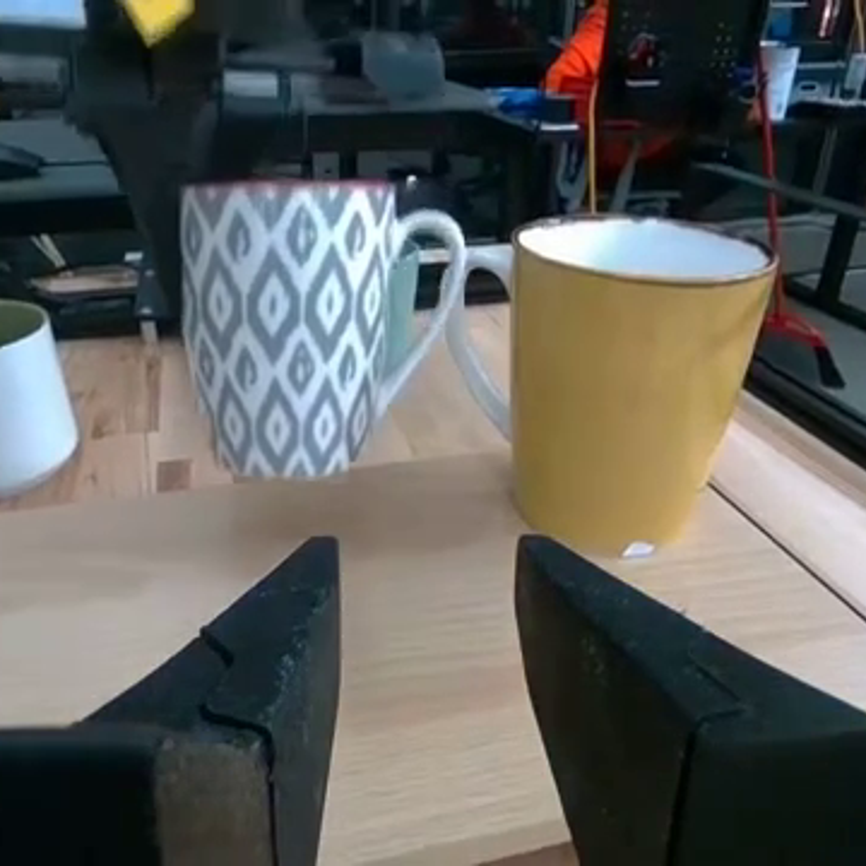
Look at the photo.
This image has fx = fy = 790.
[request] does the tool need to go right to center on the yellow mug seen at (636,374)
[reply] Yes.
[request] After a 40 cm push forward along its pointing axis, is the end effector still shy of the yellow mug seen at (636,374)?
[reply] No.
